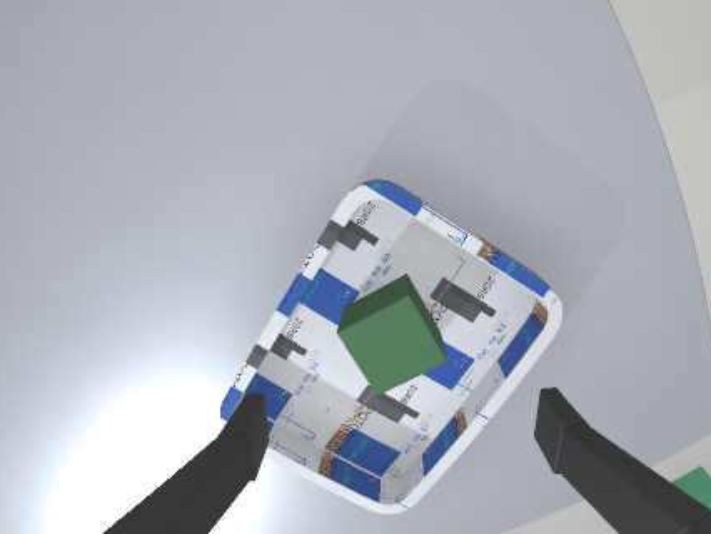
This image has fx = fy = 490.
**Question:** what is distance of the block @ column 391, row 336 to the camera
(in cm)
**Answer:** 23.9 cm

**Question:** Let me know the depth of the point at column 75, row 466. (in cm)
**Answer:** 33.7 cm

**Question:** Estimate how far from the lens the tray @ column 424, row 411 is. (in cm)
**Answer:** 29.3 cm

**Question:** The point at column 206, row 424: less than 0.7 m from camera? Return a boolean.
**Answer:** True

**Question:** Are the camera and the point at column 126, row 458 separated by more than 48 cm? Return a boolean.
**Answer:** False

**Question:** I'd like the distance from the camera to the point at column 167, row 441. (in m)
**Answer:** 0.319 m

